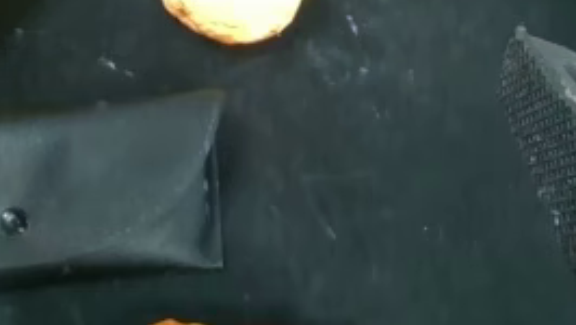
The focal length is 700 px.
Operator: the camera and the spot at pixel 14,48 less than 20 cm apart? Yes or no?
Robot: No
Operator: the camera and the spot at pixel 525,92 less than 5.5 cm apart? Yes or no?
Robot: No
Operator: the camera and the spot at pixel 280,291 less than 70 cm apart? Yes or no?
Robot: Yes
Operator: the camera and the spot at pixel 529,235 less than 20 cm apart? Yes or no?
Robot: No
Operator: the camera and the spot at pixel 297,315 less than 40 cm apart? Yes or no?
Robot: Yes
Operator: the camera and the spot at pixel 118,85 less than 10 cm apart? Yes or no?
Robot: No
